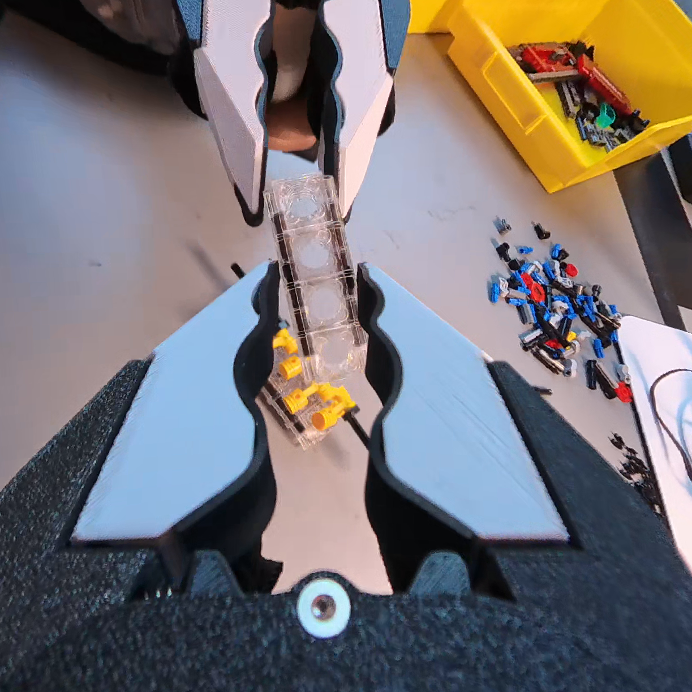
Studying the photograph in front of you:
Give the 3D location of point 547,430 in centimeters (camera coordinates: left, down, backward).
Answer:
(-3.5, 1.4, -8.3)

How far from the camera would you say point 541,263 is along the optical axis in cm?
41.1

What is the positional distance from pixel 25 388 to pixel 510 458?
0.716 feet

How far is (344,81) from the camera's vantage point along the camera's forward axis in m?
0.164

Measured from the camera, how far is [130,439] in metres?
0.077

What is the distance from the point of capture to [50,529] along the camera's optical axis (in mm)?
64

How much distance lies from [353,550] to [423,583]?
0.668 feet

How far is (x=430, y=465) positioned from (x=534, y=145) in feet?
1.470

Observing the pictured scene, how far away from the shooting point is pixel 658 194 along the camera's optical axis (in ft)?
1.843

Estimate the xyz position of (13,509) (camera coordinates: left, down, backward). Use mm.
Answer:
(48, 24, -66)

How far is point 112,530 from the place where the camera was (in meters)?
0.064

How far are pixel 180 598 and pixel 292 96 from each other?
0.227 m

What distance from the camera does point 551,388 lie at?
35.8 cm

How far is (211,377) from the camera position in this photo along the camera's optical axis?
0.090 m

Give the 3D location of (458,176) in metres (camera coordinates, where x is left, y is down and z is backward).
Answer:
(-0.100, -0.154, -0.406)

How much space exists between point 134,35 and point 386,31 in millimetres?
186

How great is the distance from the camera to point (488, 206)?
41.0 centimetres
